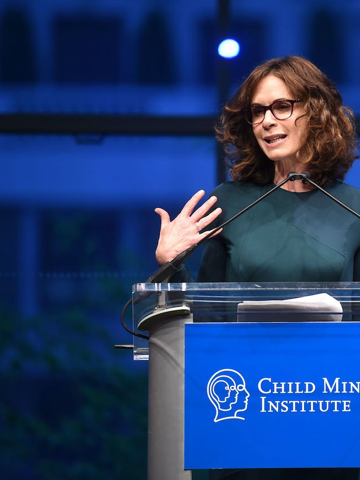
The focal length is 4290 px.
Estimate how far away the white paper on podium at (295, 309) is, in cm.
898.9
